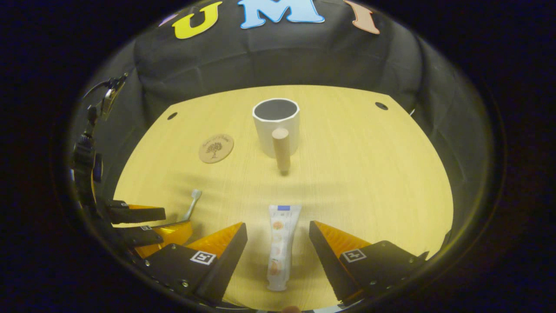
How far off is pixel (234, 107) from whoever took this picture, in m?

About 0.404 m.

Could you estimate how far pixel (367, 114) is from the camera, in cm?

About 33.5 cm.

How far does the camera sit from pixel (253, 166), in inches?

About 10.4 in.

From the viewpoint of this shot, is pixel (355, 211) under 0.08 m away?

No.

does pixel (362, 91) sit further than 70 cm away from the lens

No.

